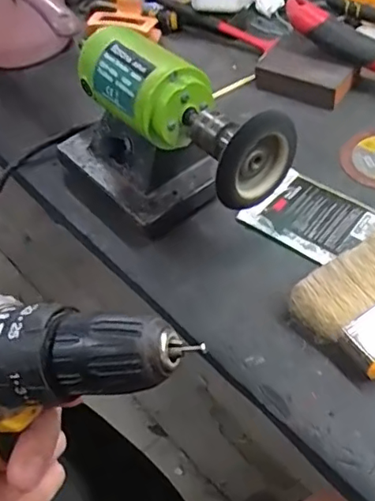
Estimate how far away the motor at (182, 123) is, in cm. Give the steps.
Endpoints: (78, 53), (289, 170)
Real span ≈ 21.0 cm
Span in the image = sqrt((289 - 78)^2 + (170 - 53)^2) = 241 px
Focal length ≈ 560 px
Distance = focal length * real span / span in the image = 560 * 21.0 / 241 = 48.8 cm
